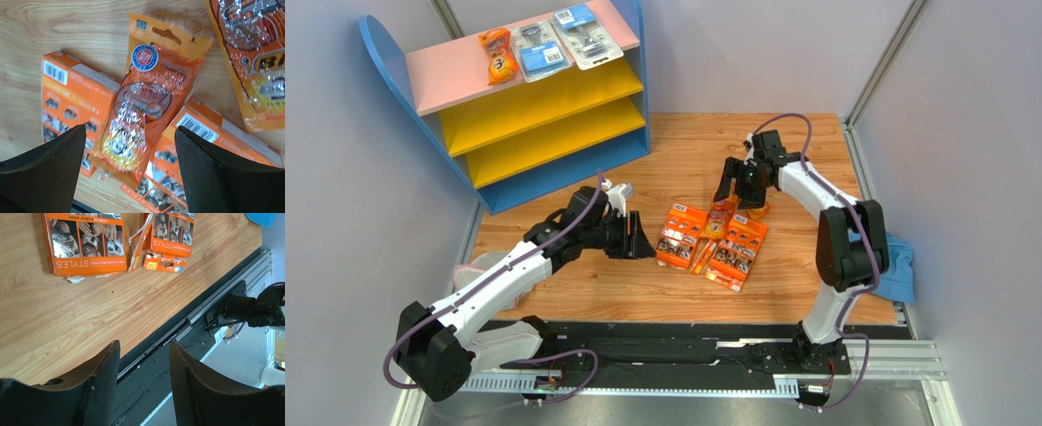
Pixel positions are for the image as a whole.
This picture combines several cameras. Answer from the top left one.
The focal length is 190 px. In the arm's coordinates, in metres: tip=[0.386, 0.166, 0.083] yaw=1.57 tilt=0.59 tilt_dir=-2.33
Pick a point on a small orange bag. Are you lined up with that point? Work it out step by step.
Small orange bag: pixel (145, 111)
Going straight down, the gripper lands at: (150, 102)
Offset right in the picture ≈ -0.005 m
Offset up in the picture ≈ -0.009 m
Picture right, in the arm's axes = (cos(yaw), sin(yaw)) = (cos(1.57), sin(1.57)) = (0.001, 1.000)
Picture up, in the arm's axes = (-sin(yaw), cos(yaw)) = (-1.000, 0.001)
Move = offset right * picture right + offset up * picture up = -0.005 * (0.001, 1.000) + (-0.009) * (-1.000, 0.001) = (0.009, -0.005) m
Goal = tip + move = (0.386, 0.166) + (0.009, -0.005) = (0.395, 0.161) m
Length of the move = sqrt(0.009^2 + (-0.005)^2) = 0.010 m
Lined up (within 0.02 m)? 0.010 < 0.02, so yes
